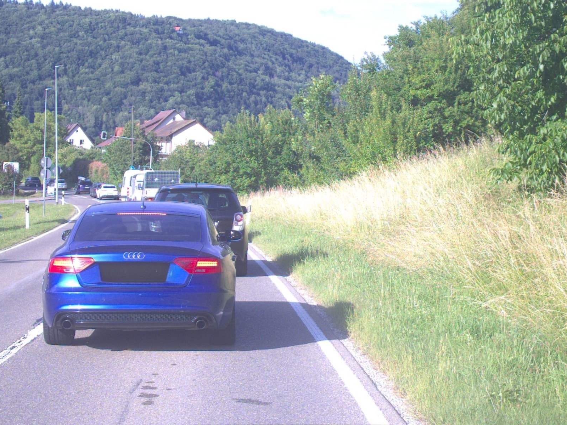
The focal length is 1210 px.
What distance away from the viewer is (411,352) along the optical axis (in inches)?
413

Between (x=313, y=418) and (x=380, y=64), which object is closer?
(x=313, y=418)

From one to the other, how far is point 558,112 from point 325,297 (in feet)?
26.9

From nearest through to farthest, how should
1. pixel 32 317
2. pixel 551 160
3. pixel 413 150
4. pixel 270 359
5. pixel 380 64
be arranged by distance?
pixel 270 359 → pixel 32 317 → pixel 551 160 → pixel 413 150 → pixel 380 64

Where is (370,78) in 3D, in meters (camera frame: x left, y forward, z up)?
(-3.68, 51.18, 5.63)

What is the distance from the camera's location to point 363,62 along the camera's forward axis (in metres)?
51.3

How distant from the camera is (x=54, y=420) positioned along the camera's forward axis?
7978 millimetres

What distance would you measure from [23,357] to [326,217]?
976 inches

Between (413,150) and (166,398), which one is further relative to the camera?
(413,150)

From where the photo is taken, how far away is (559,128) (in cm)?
2275

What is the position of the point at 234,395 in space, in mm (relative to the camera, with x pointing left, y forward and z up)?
(365, 9046, -1352)

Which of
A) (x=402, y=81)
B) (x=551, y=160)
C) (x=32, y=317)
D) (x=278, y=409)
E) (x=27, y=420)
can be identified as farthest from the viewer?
(x=402, y=81)

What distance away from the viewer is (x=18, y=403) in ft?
28.0

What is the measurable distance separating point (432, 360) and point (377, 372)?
2.22 ft

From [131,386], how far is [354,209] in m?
21.9

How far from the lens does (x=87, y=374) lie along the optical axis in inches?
392

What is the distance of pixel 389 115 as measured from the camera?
1787 inches

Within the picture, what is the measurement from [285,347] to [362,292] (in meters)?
4.45

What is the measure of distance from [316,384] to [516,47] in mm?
13792

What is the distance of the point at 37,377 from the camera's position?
961 centimetres

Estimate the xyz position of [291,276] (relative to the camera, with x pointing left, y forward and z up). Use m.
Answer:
(-0.15, 21.24, -1.12)

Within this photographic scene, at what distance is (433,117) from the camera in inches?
2062
